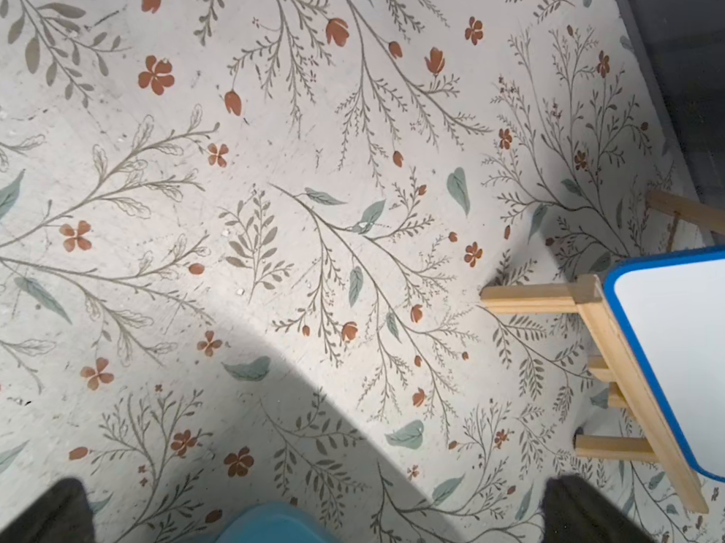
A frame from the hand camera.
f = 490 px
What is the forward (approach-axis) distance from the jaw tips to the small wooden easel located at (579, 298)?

Roughly 6.9 inches.

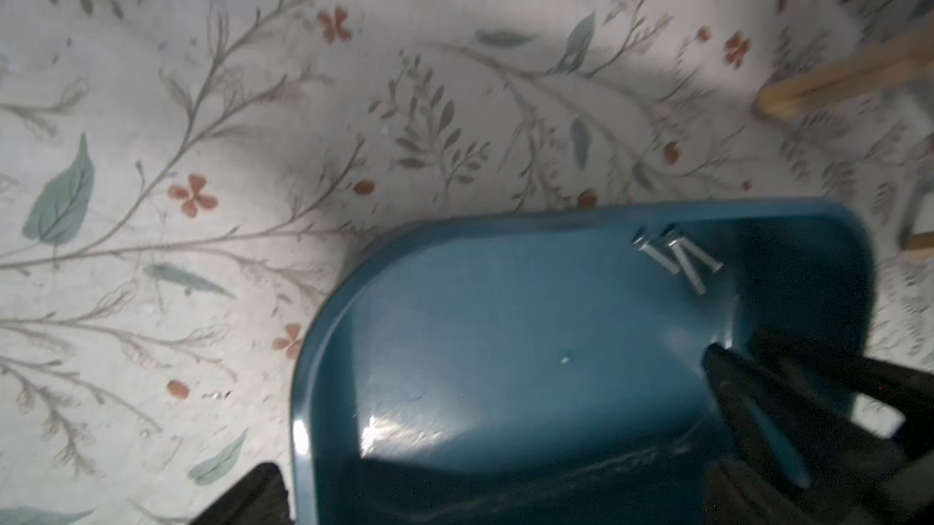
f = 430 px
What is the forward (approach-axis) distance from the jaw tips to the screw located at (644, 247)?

Roughly 5.4 inches.

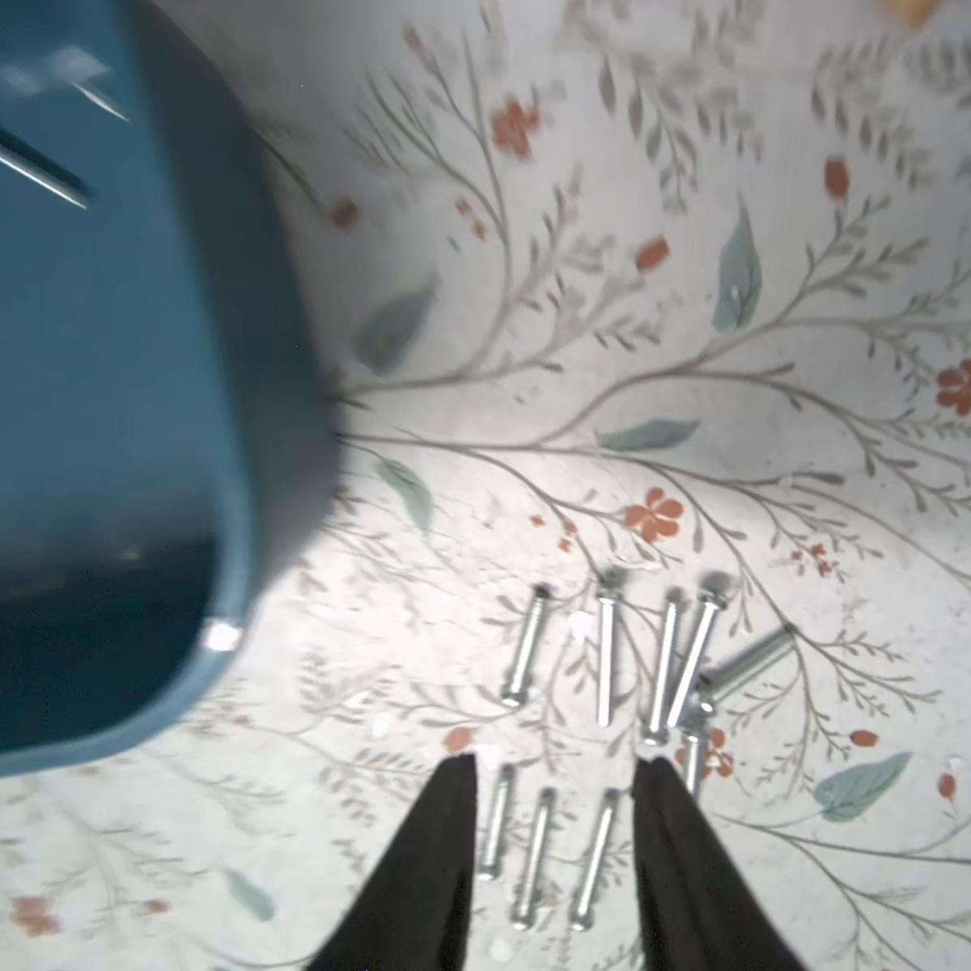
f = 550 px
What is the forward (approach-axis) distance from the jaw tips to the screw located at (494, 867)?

Roughly 1.9 inches.

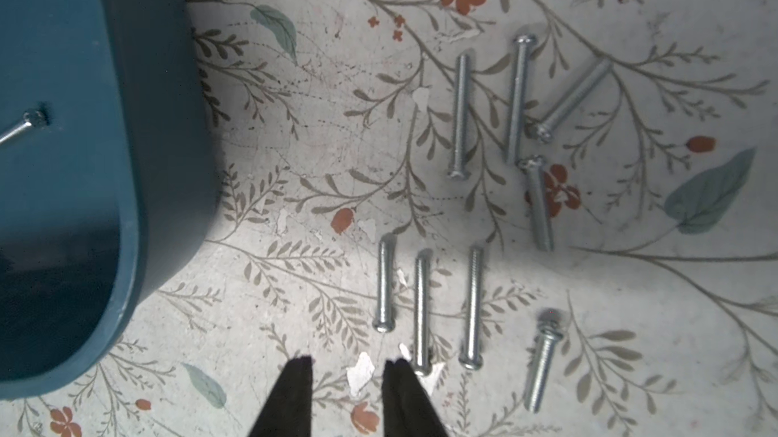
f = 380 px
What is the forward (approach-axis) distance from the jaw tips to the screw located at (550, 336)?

Roughly 1.4 inches.

